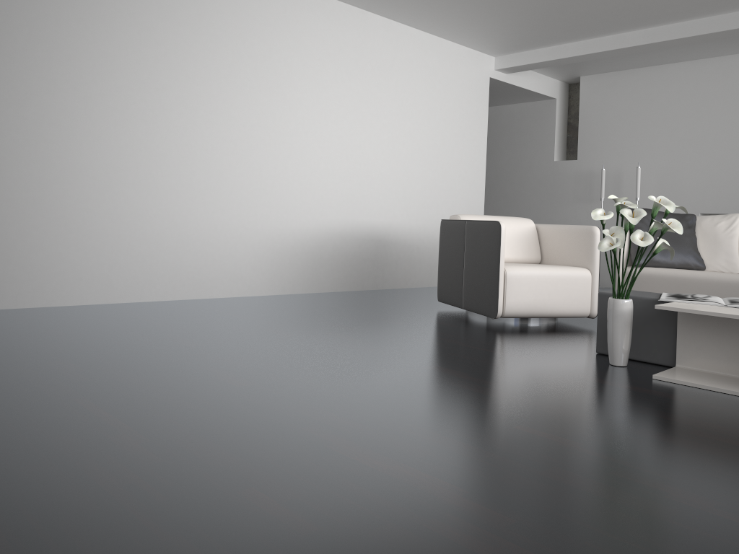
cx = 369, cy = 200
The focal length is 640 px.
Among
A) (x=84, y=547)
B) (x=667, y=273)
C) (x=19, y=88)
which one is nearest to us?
(x=84, y=547)

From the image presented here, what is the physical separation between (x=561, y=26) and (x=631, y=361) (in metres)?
3.69

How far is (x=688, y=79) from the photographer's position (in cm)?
679

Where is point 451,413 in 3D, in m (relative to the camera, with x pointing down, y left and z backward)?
(0.70, -0.27, -2.07)

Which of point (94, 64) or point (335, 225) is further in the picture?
point (335, 225)

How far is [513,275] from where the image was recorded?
156 inches

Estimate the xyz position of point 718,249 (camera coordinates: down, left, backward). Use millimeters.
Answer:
(357, -2568, -4677)

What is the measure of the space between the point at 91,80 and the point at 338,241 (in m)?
2.36

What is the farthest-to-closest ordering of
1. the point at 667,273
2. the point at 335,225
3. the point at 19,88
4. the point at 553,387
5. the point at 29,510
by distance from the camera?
the point at 335,225 → the point at 667,273 → the point at 19,88 → the point at 553,387 → the point at 29,510

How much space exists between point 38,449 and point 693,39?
19.1 feet

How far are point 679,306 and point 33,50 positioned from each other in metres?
3.77

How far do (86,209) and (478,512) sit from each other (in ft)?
11.2

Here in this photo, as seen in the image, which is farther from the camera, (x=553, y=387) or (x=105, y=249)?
(x=105, y=249)

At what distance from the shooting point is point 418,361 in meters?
2.85

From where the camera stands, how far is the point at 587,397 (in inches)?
92.8

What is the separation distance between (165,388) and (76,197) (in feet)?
7.28

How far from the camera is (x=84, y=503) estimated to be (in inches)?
51.9

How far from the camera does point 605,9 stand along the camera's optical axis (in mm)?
5363

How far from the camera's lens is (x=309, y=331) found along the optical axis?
3.47 meters

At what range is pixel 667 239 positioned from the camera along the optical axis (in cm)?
471

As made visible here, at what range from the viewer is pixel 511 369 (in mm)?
2766

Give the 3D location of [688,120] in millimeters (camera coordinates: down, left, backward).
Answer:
(-852, -3393, -6766)

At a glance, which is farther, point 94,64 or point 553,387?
point 94,64
